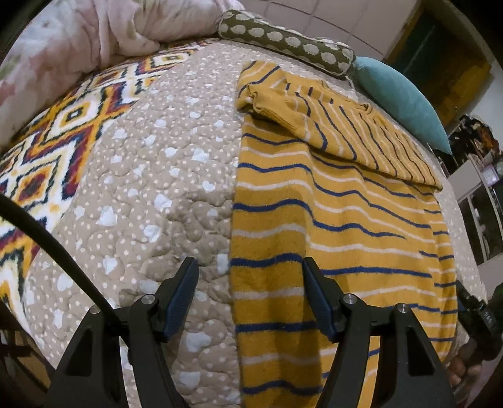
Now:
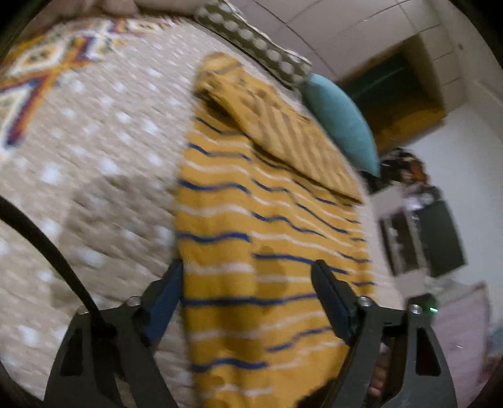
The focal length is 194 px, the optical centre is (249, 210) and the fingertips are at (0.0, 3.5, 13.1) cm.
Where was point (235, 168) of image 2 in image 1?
[292, 181]
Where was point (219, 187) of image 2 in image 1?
[274, 205]
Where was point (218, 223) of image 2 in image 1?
[271, 245]
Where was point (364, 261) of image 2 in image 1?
[447, 257]
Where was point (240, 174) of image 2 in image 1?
[296, 187]
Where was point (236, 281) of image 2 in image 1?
[289, 305]
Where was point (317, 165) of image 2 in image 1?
[387, 155]
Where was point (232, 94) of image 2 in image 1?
[275, 101]
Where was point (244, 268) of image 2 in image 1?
[297, 290]
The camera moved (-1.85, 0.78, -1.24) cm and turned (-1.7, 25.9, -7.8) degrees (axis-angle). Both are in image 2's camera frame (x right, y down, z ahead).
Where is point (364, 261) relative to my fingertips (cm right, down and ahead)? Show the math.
Match in image 1: (447, 257)
Lens distortion: too large to triangulate
Depth: about 29.2 cm
Right of the camera: about 20.4 cm
Down from the camera: about 9.0 cm
Offset = (right, down, depth) - fingertips = (20.4, 9.0, 29.2) - (0.0, 3.5, 13.1) = (20.4, 5.5, 16.1) cm
Between the fingers? no
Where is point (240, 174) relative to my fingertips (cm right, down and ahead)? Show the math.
Match in image 1: (296, 187)
Lens distortion: too large to triangulate
Depth: about 15.9 cm
Right of the camera = (x - centre x) * depth / focal length = (240 - 249) * 15.9 / 194 = -0.7 cm
Down from the camera = (y - centre y) * depth / focal length = (174 - 210) * 15.9 / 194 = -3.0 cm
Offset = (right, down, depth) - fingertips = (-0.7, -3.0, 15.9) - (0.0, 3.5, 13.1) = (-0.7, -6.5, 2.8) cm
Between the fingers? no
